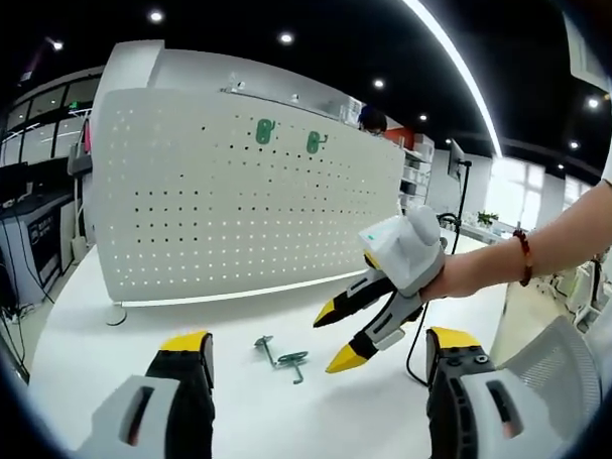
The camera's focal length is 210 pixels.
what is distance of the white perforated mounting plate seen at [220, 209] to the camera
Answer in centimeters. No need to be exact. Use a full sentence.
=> The distance from the camera to the white perforated mounting plate seen at [220, 209] is 34 centimeters.
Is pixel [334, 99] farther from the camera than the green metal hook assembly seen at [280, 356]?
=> yes
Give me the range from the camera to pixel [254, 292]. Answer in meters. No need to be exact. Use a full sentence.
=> In this image, the depth of pixel [254, 292] is roughly 0.43 meters.
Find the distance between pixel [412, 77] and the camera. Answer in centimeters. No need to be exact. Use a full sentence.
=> The distance from the camera to pixel [412, 77] is 243 centimeters.
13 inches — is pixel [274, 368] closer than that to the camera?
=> yes
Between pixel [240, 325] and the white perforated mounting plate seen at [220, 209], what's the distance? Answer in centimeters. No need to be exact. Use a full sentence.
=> Pixel [240, 325] and the white perforated mounting plate seen at [220, 209] sit about 20 centimeters from each other.
